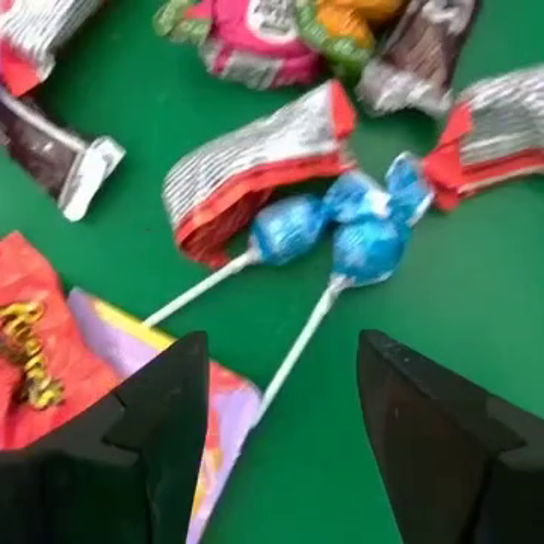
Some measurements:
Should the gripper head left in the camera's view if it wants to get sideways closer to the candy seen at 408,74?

No.

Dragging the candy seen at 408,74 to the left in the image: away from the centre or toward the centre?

Toward the centre.

